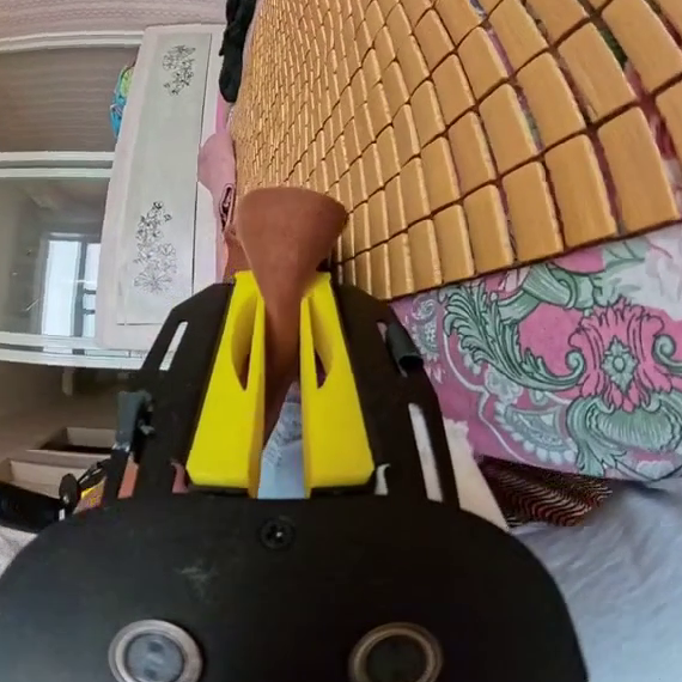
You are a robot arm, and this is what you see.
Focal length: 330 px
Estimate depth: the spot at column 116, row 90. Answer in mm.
1520mm from the camera.
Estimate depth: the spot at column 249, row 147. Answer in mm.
774mm from the camera.
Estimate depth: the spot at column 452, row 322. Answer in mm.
209mm from the camera.
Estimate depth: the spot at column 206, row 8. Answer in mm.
1302mm from the camera.
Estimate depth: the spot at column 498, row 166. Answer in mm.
151mm from the camera.
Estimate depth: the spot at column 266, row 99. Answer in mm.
626mm from the camera.
